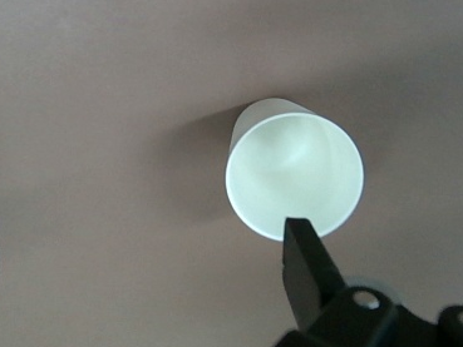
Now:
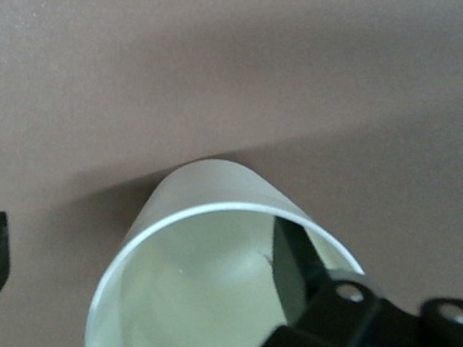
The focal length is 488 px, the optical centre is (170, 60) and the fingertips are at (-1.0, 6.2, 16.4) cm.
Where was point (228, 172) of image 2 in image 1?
[281, 102]
